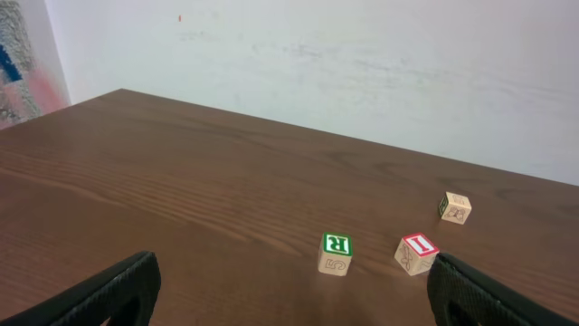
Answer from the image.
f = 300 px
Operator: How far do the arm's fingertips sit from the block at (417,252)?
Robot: Around 259 millimeters.
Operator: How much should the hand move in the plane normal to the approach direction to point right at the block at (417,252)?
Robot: 133 millimeters to the right and 148 millimeters down.
